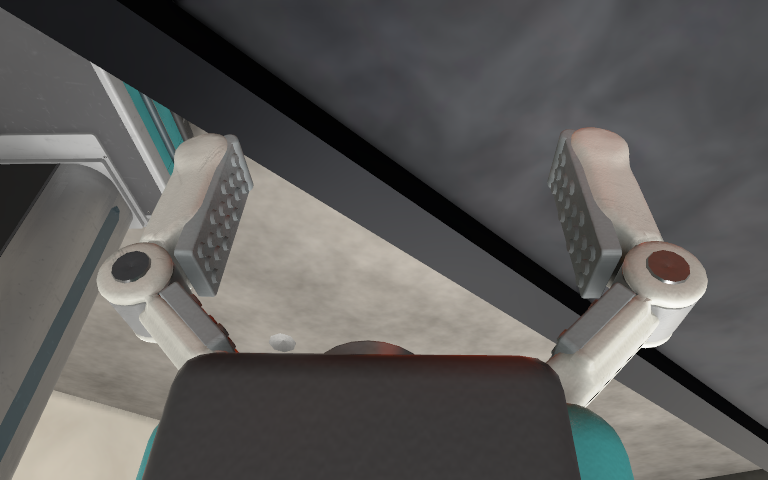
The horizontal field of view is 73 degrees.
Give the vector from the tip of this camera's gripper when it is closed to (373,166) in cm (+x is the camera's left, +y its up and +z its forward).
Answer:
(0.8, 1.4, 11.3)

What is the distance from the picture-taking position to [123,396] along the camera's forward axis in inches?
110.08

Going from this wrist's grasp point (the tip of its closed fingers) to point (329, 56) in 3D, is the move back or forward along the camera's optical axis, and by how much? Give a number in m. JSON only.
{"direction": "forward", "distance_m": 0.086}

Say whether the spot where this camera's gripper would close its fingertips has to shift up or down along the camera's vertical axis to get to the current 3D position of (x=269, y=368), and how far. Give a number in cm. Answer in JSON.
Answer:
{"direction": "down", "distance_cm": 3.0}

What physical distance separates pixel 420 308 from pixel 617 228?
6.261 feet

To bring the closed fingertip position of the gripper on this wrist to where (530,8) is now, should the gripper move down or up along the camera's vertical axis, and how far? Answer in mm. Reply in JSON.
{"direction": "up", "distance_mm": 64}

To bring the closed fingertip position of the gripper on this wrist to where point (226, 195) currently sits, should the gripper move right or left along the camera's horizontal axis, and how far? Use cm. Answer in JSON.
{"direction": "left", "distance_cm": 3.6}

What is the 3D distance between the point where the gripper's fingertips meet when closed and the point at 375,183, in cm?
11.4

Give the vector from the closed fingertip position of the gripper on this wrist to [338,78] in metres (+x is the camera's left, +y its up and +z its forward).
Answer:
(0.022, 0.047, 0.093)

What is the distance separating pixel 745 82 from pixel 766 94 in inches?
0.49

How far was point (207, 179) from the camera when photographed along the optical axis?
105mm

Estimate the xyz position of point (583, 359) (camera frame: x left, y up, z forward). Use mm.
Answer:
(-30, -18, 77)

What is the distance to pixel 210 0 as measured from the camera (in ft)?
0.619

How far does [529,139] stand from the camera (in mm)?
232

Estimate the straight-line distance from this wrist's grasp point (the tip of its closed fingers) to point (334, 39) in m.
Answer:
0.101

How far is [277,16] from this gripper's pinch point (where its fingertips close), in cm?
10.7

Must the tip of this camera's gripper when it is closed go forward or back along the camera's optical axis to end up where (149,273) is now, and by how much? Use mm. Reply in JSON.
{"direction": "back", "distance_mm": 29}

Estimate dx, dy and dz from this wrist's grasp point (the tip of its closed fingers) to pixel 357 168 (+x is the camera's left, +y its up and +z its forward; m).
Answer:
(0.015, 0.012, 0.107)

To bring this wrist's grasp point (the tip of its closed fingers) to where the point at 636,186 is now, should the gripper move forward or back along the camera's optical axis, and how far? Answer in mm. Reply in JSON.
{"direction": "back", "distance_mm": 20}

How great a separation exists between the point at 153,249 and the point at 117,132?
1.061m
